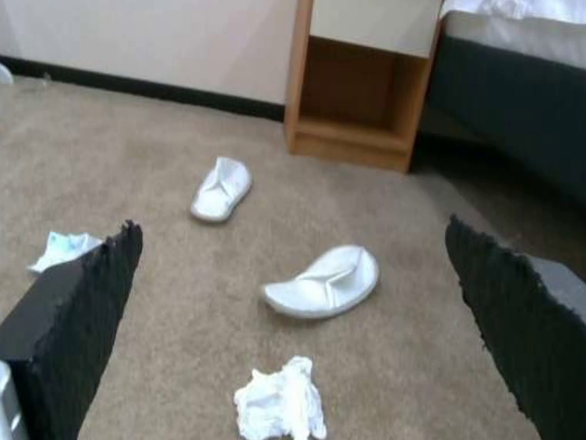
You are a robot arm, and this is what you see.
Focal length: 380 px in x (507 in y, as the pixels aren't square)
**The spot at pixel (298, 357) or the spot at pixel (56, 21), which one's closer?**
The spot at pixel (298, 357) is closer to the camera.

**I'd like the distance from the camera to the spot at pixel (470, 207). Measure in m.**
Close to 1.14 m.

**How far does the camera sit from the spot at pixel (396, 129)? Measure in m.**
I'd say 1.35 m.

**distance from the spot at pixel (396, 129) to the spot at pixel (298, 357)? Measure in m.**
Around 0.99 m, point to point.

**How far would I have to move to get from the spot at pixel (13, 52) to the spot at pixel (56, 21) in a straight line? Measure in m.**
roughly 0.20 m

